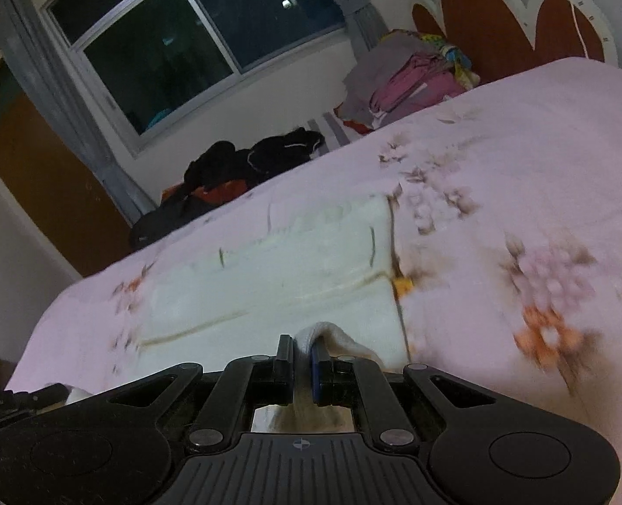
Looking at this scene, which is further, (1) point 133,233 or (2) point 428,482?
(1) point 133,233

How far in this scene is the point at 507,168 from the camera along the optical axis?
378 mm

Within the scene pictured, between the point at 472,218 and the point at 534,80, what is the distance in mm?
487

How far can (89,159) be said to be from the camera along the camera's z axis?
1.705 meters

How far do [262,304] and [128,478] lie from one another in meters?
0.361

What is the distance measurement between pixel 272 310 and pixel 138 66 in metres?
2.077

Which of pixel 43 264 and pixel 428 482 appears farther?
pixel 43 264

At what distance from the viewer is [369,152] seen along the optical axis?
1.887 ft

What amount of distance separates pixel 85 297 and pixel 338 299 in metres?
0.722

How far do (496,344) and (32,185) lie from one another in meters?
2.864

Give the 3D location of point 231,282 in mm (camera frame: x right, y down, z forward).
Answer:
(-115, 43, 463)

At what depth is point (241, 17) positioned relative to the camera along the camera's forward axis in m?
1.563

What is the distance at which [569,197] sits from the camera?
290 millimetres

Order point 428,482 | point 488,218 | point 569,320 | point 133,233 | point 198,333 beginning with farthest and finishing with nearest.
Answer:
point 133,233, point 198,333, point 488,218, point 569,320, point 428,482

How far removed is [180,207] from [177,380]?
139.2cm

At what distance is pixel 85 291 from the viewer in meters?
0.741

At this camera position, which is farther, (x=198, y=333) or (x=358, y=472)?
(x=198, y=333)

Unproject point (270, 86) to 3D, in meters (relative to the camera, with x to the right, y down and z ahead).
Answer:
(-0.241, -1.024, 1.807)

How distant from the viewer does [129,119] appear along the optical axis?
1.815 metres

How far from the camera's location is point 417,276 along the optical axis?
32.8cm

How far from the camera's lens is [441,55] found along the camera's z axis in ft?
3.810

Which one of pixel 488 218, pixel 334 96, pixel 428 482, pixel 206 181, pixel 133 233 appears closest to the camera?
pixel 428 482

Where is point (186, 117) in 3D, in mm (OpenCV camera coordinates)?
(-791, -874, 1858)
